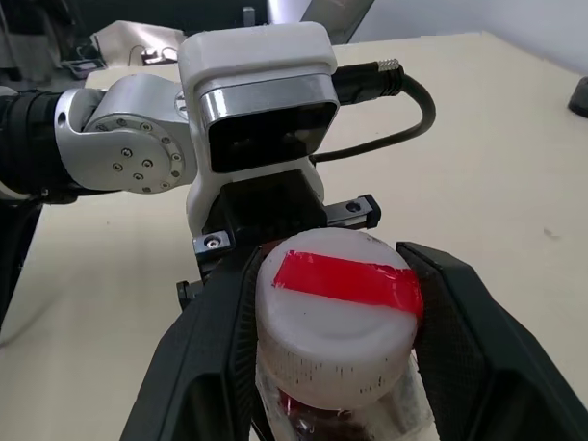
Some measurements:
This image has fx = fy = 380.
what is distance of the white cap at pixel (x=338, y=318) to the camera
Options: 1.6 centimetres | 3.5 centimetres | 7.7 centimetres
7.7 centimetres
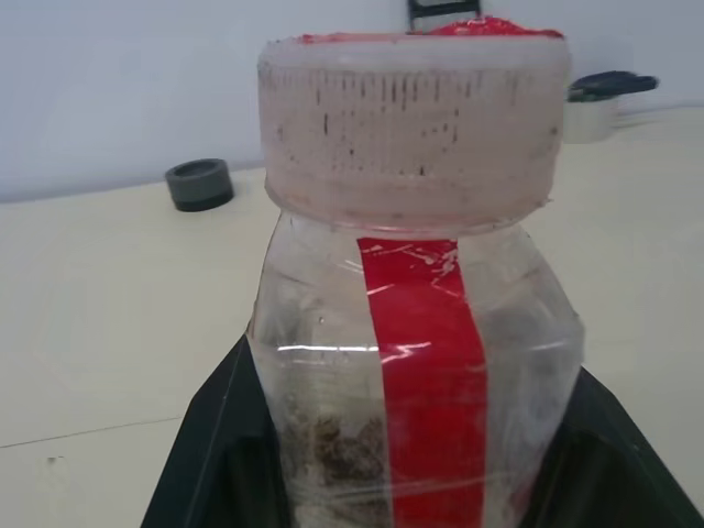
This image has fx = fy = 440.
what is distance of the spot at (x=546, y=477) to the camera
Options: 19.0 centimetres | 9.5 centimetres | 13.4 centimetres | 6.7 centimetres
6.7 centimetres
